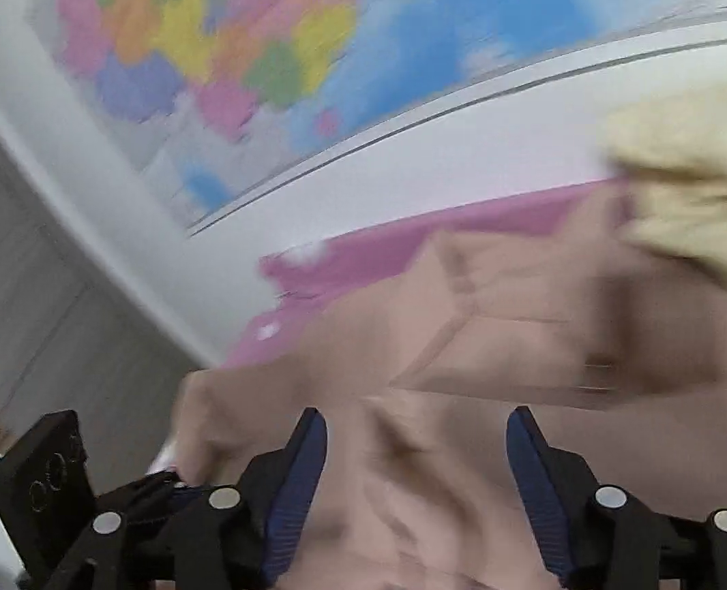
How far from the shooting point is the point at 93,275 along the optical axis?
4.158ft

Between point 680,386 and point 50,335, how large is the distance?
1549 mm

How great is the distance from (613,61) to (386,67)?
7.47 inches

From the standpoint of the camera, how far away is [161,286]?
4.069 ft

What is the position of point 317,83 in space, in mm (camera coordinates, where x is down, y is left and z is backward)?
(-210, 50, -382)

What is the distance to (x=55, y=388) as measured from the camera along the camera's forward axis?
109.8 centimetres

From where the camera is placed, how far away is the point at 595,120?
270mm

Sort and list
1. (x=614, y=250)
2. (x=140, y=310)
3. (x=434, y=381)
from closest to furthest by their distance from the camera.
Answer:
(x=614, y=250) → (x=434, y=381) → (x=140, y=310)

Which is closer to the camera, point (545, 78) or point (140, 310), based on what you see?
point (545, 78)

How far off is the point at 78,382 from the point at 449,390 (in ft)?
4.430

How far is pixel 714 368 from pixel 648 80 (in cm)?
20.5

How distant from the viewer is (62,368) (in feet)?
3.704

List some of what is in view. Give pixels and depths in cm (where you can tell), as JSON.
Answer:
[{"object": "coloured map", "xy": [275, 10], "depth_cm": 33.3}, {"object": "jacket", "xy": [411, 555]}]

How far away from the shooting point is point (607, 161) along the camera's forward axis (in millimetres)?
288

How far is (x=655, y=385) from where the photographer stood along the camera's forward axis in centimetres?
18.5

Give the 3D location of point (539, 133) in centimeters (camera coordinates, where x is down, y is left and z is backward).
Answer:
(-13.5, -14.0, -30.6)

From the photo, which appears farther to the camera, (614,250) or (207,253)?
(207,253)

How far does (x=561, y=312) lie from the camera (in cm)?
26.4
